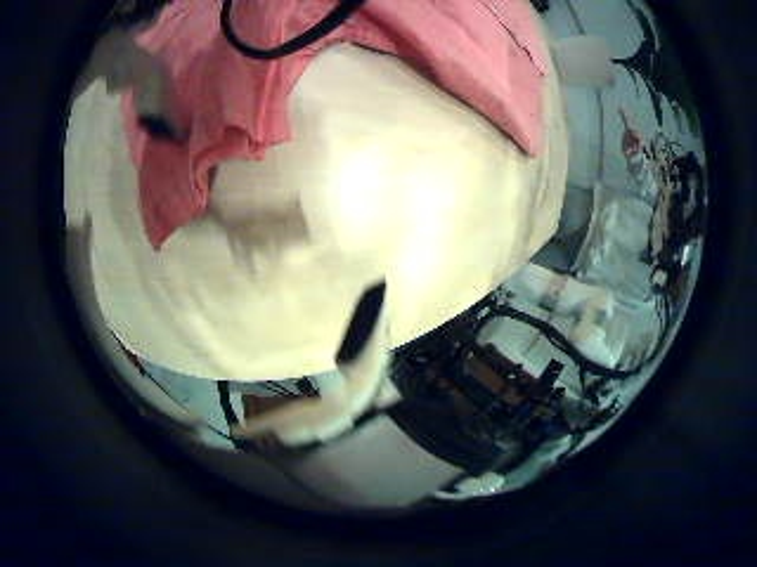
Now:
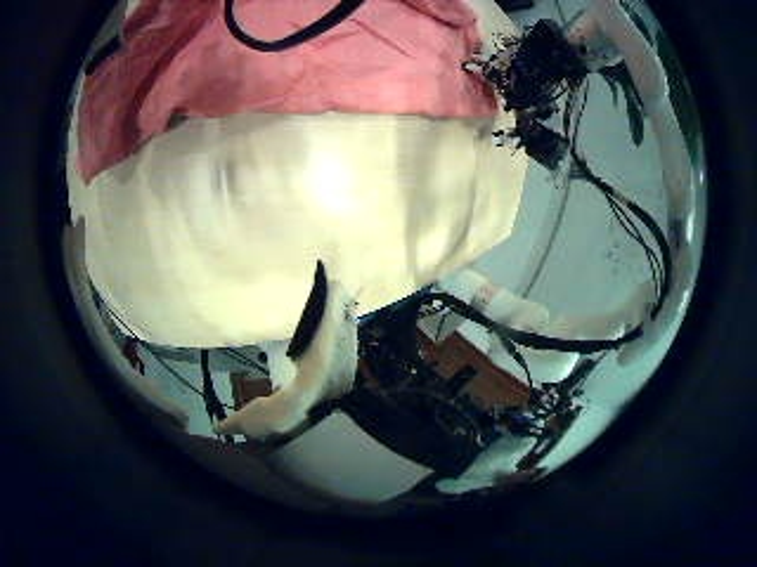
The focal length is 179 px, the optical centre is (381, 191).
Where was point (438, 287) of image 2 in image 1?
[501, 287]
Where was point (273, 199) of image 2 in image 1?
[393, 132]
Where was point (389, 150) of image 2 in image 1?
hidden
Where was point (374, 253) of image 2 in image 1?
[479, 234]
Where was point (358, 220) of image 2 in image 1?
[474, 185]
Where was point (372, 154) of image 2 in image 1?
hidden
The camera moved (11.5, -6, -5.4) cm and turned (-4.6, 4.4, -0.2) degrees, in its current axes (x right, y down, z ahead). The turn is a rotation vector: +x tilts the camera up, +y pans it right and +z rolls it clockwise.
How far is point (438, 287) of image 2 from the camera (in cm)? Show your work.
In image 1: (501, 287)
Lens distortion: too large to triangulate
Depth by eye ≈ 47.0 cm
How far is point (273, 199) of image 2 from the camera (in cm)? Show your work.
In image 1: (393, 132)
Lens distortion: too large to triangulate
Depth by eye ≈ 17.3 cm
